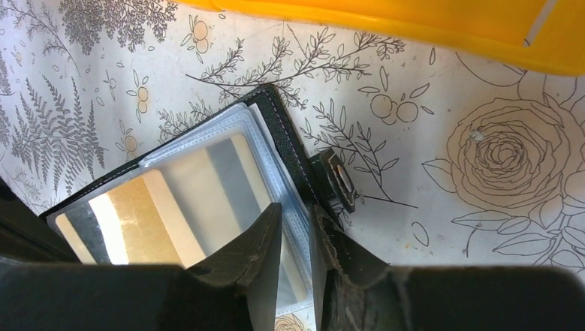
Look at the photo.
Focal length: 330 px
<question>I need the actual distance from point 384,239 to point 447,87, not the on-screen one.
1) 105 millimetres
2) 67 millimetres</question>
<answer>2</answer>
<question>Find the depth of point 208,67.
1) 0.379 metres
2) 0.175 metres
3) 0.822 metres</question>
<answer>2</answer>
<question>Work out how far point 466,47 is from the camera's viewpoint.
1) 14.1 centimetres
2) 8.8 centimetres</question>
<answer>2</answer>
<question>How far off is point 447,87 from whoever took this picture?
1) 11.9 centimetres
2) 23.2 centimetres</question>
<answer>1</answer>
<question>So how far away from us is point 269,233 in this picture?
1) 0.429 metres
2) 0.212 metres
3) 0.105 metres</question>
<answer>3</answer>
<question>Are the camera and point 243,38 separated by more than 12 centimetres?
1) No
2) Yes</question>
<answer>2</answer>
